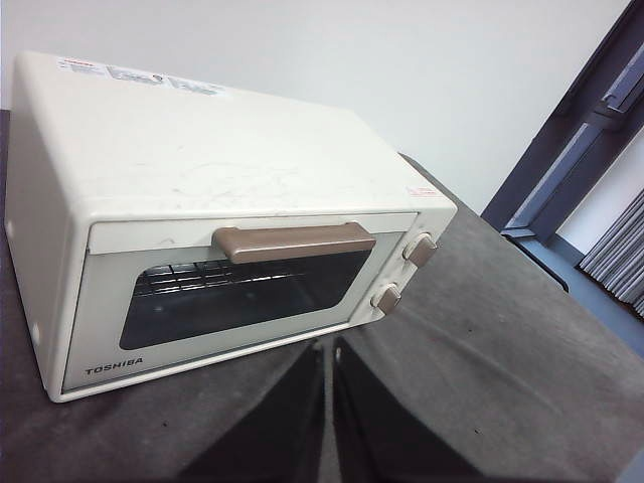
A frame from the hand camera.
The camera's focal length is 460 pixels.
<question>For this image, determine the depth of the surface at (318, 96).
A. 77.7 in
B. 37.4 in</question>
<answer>B. 37.4 in</answer>
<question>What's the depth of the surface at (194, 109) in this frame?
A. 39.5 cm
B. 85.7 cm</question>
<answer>A. 39.5 cm</answer>
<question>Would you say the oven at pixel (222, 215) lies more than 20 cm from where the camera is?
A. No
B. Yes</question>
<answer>B. Yes</answer>
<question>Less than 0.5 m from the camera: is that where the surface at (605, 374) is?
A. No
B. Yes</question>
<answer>A. No</answer>
